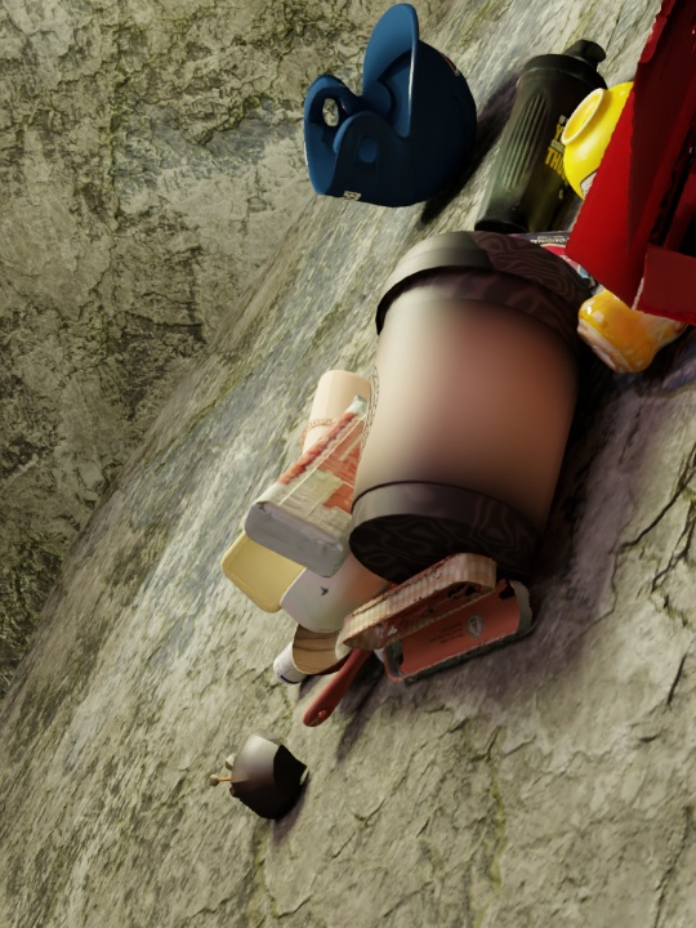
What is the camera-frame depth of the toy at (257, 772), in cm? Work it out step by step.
Edge pixels: (225, 760), (294, 805)
Actual size across the line of sight ≈ 7.0 cm
Size in the image = √((294 − 225)² + (805 − 760)²) = 82 px
Focal length ≈ 1180 px
Distance from the camera = focal length × actual size ÷ size in the image = 1180 × 7.0 ÷ 82 = 100.7 cm
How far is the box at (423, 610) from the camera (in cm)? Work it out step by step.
Edge pixels: (353, 649), (521, 582)
Actual size across the line of sight ≈ 12.9 cm
Size in the image = √((521 − 353)² + (649 − 582)²) = 181 px
Distance from the camera = focal length × actual size ÷ size in the image = 1180 × 12.9 ÷ 181 = 84.1 cm
